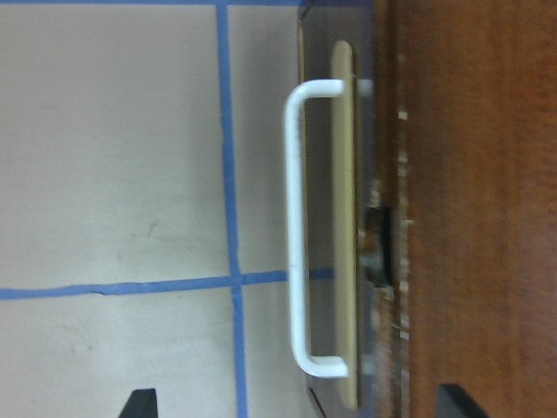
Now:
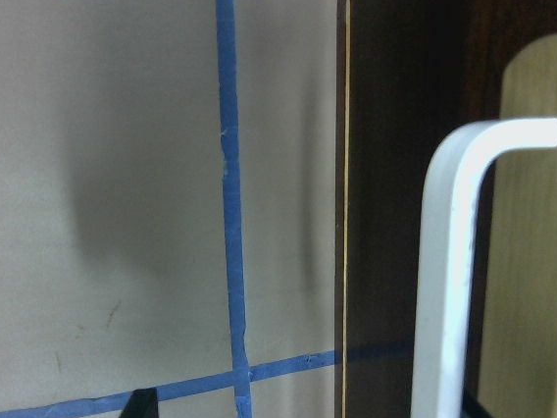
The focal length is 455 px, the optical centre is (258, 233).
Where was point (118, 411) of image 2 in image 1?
[154, 293]
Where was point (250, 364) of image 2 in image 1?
[241, 272]
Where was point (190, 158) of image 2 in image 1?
[201, 131]
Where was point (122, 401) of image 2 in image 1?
[156, 287]
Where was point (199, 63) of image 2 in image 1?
[207, 72]
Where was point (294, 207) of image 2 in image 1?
[271, 165]
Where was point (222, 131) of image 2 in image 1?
[221, 114]
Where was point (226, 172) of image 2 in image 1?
[224, 140]
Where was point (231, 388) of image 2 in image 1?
[229, 287]
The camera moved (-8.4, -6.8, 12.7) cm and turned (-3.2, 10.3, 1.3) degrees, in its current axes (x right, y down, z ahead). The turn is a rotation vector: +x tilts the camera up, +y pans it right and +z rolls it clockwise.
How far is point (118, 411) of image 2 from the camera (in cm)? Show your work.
In image 1: (154, 293)
Lens distortion: small
With the camera's turn undone = (154, 293) rotated by (3.2, -10.3, -1.3) degrees = (65, 273)
Shift in y = 273 - 411 = -138 px
Pixels from centre = 273 - 233 = 40 px
Depth = (focal length × move down - pixels from centre × move ahead) / shift = (455 × (-6.8) - 40 × 12.7) / (-138) = (-3094 - 508) / (-138) = -3602 / (-138) = 26.1 cm
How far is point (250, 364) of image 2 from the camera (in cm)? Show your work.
In image 1: (241, 272)
Lens distortion: small
With the camera's turn undone = (241, 272) rotated by (3.2, -10.3, -1.3) degrees = (158, 248)
Shift in y = 248 - 364 = -116 px
Pixels from centre = 248 - 233 = 15 px
Depth = (focal length × move down - pixels from centre × move ahead) / shift = (455 × (-6.8) - 15 × 12.7) / (-116) = (-3094 - 190.5) / (-116) = -3284.5 / (-116) = 28.3 cm
